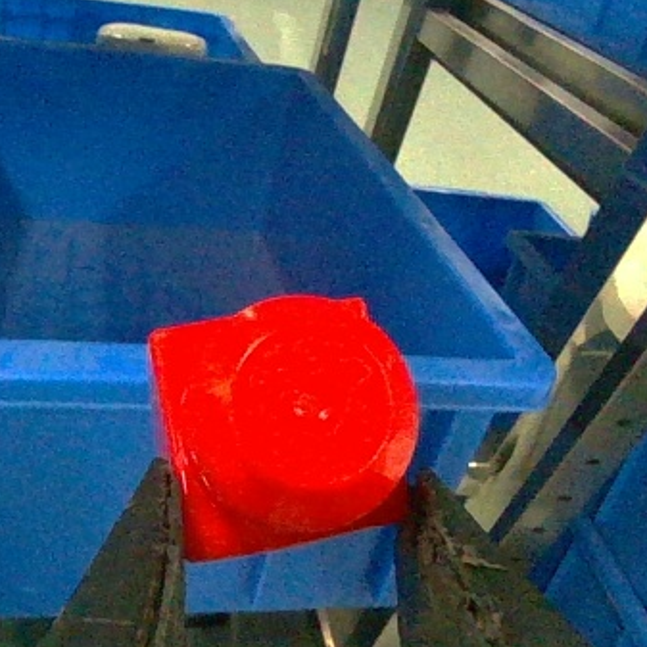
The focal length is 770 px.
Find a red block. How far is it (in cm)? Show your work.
Pixel: (283, 423)
Opposite edges: (162, 449), (417, 392)
Size in pixels = √((417 − 162)² + (449 − 392)²) = 261 px
Actual size ≈ 3.1 cm
Distance = focal length × actual size ÷ size in pixels = 770 × 3.1 ÷ 261 = 9.1 cm
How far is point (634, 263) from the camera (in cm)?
44.6
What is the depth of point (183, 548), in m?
0.08
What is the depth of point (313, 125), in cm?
64.5
